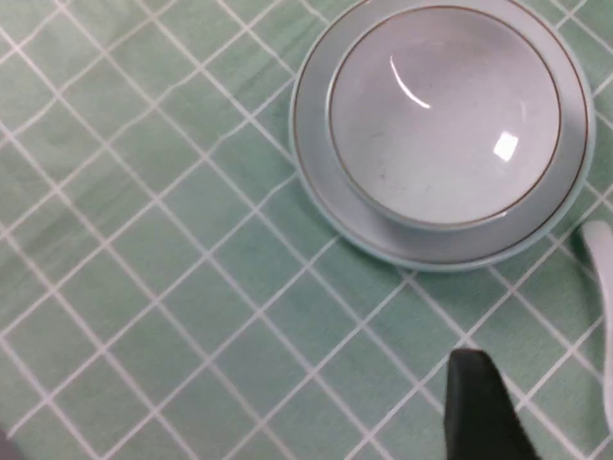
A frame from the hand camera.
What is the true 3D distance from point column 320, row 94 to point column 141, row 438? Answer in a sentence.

Point column 141, row 438 lies at a distance from point column 320, row 94 of about 22.9 centimetres.

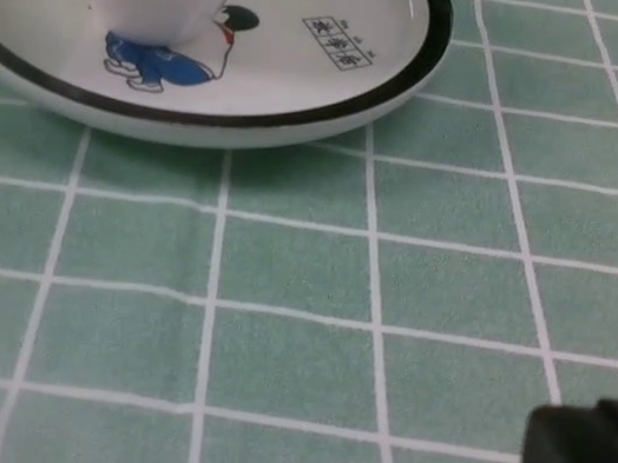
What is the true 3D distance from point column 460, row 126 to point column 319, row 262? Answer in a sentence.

Point column 319, row 262 lies at a distance from point column 460, row 126 of about 9.8 centimetres.

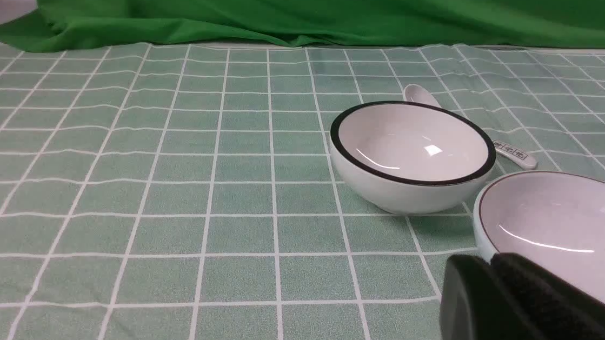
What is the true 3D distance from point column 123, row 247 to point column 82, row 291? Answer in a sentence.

Point column 82, row 291 lies at a distance from point column 123, row 247 of about 3.8 centimetres.

